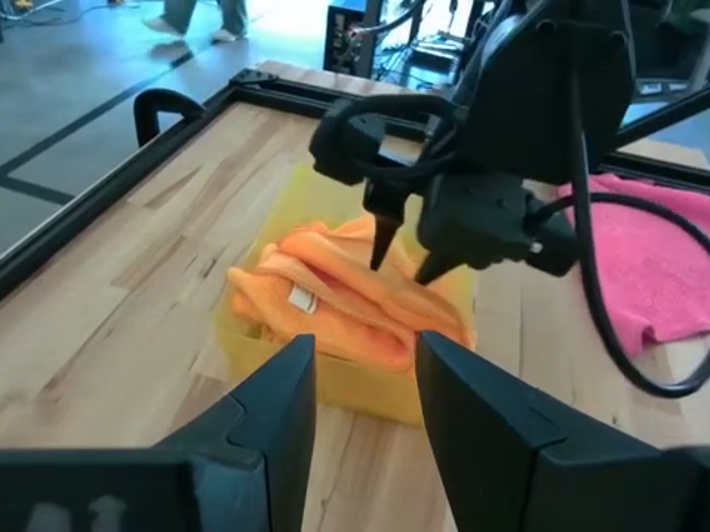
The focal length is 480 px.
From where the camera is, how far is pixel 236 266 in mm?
470

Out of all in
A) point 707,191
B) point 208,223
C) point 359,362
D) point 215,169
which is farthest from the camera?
point 707,191

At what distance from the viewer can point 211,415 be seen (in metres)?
0.066

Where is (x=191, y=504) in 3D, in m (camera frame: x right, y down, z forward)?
(-0.012, 0.018, 0.035)

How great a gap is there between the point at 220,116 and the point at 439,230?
545mm

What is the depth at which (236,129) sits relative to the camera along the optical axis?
675 millimetres

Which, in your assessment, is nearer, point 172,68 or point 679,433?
point 679,433

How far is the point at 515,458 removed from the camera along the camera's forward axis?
64mm

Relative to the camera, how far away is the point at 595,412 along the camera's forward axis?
0.399m

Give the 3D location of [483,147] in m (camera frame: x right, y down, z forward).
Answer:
(0.055, -0.052, 0.213)

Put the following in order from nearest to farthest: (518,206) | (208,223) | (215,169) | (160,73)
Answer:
(518,206) → (208,223) → (215,169) → (160,73)

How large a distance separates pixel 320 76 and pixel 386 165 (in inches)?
24.31

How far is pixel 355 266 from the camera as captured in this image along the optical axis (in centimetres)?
34.1

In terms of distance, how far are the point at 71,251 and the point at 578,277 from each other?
0.521m

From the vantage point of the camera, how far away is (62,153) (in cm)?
207.9

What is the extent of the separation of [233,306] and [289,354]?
0.256m

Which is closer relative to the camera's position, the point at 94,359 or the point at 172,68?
the point at 94,359

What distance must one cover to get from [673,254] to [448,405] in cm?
59.2

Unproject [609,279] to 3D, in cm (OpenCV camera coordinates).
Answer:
(26.1, 1.4, 51.2)

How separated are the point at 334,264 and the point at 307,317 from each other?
0.045 meters

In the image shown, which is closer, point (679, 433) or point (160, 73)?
point (679, 433)

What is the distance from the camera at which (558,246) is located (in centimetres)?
31.2

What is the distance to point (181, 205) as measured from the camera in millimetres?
531
